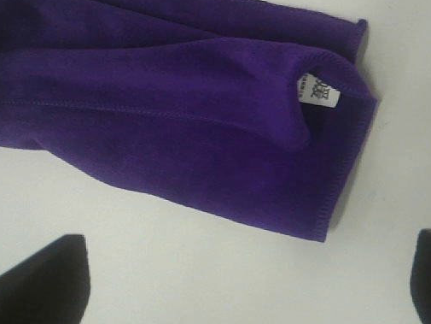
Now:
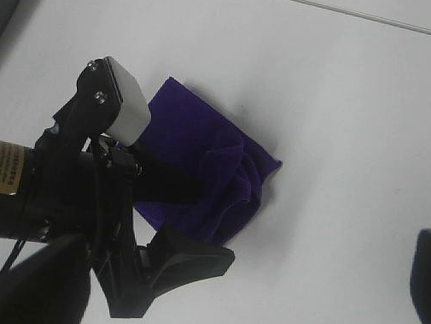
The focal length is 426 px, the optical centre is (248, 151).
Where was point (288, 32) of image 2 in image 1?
out of view
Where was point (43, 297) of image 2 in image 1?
on the gripper
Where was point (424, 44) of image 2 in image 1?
out of view
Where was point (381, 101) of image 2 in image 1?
out of view
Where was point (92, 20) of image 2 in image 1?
out of view
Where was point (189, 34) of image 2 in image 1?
out of view
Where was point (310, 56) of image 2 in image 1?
out of view
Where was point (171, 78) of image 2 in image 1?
out of view
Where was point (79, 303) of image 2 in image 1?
on the gripper
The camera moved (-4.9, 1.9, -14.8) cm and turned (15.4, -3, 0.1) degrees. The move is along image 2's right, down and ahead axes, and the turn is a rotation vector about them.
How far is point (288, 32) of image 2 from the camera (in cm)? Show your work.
Match in image 1: out of view, so can't triangulate
Depth ≈ 44.0 cm
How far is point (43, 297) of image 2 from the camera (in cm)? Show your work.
Match in image 1: it moves with the camera, so can't triangulate
Depth ≈ 9.7 cm
